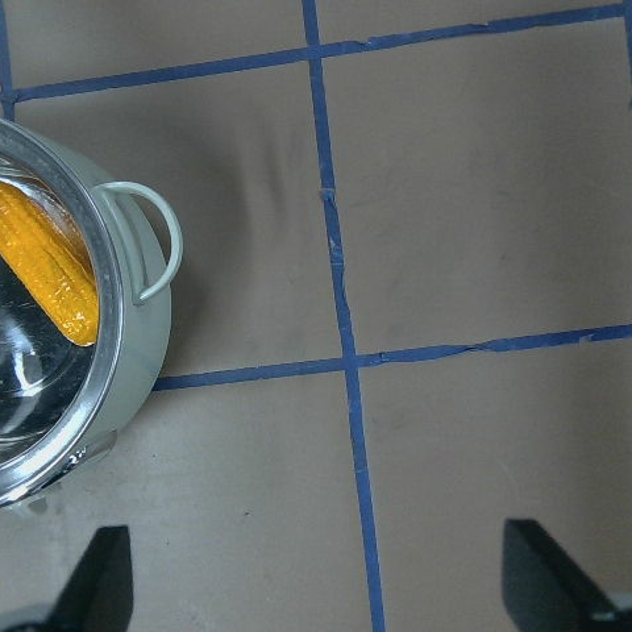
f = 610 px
The lateral and vertical move bringing the gripper in line with the yellow-orange corn is 0.165 m left and 0.073 m up.
The remaining forward travel before the fingers are even with the yellow-orange corn is 0.253 m.
